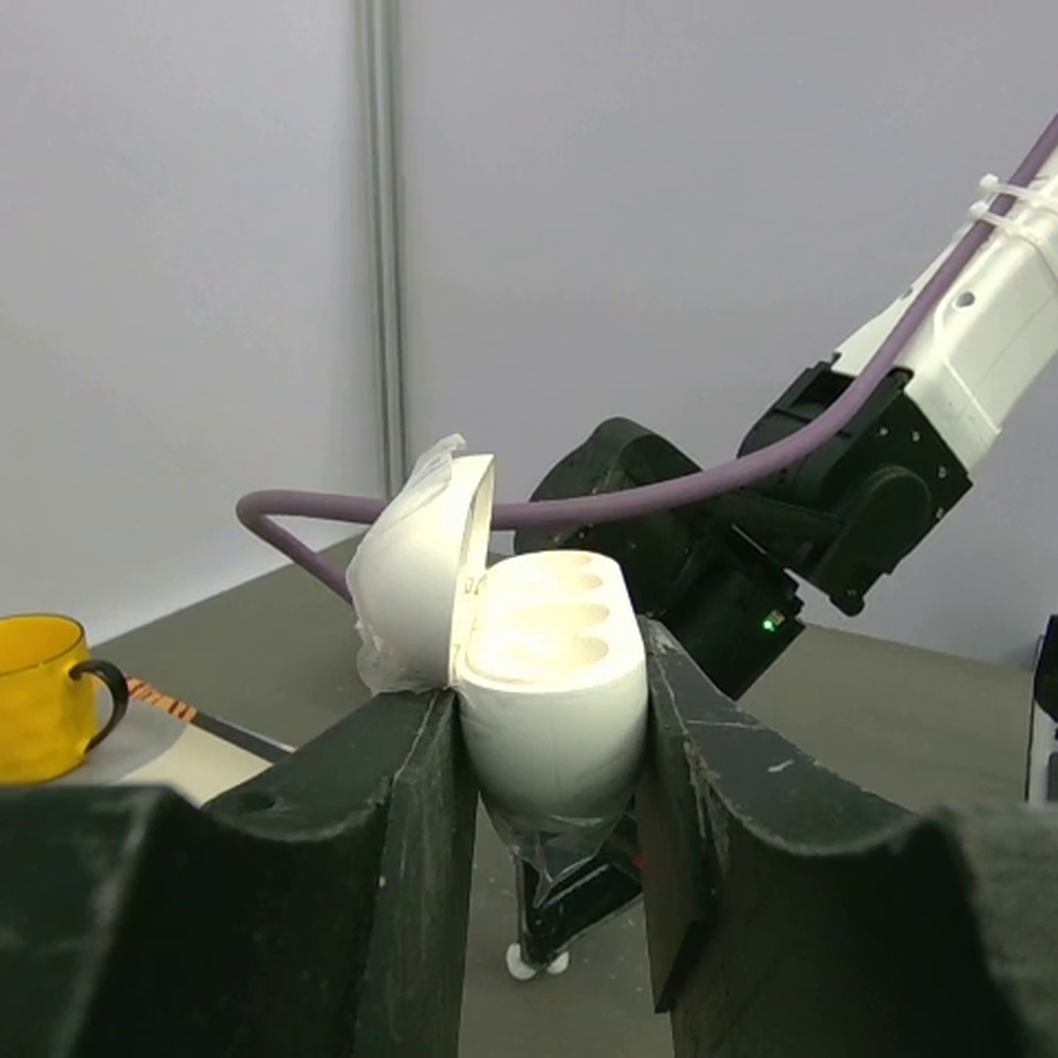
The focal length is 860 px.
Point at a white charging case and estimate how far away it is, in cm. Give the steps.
Location: (532, 638)
Opposite edges: (423, 500), (630, 794)
Size in the image = √((630 − 423)² + (794 − 500)²) = 360 px
Actual size ≈ 4.7 cm
Depth = focal length × actual size / size in the image = 860 × 4.7 / 360 = 11.2 cm
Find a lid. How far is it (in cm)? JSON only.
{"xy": [419, 563], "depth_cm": 10.6}
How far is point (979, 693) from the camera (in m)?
0.684
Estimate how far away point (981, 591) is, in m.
0.786
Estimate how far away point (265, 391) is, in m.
0.888
